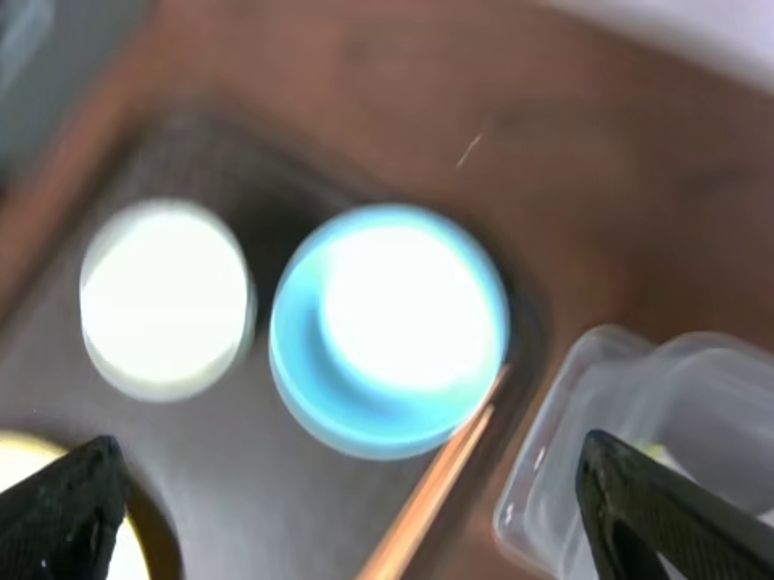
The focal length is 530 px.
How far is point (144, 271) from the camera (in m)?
0.33
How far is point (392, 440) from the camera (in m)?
0.30
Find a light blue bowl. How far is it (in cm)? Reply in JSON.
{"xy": [379, 424], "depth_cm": 30.1}
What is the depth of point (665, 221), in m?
0.33
